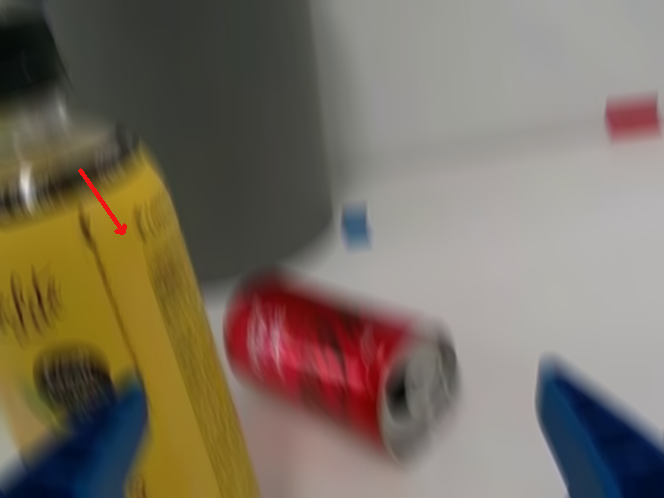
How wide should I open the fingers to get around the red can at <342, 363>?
4.9 cm
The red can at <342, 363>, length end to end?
11.4 cm
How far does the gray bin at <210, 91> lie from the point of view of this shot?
39.2 cm
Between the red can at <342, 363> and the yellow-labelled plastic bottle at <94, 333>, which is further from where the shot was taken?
the red can
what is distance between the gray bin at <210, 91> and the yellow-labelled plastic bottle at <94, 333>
24.3 cm
